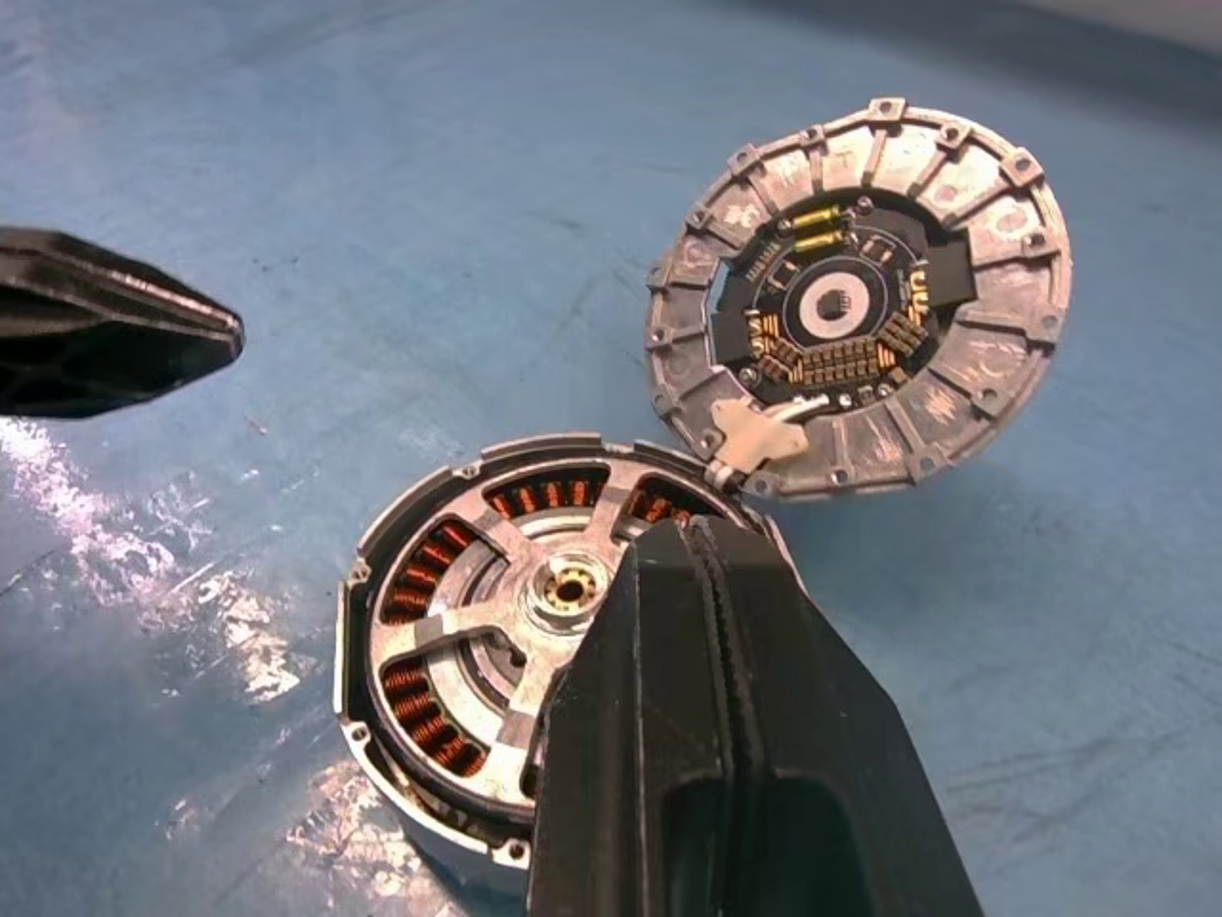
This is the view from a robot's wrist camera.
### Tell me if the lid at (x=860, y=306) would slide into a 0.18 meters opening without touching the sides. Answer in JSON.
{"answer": true}

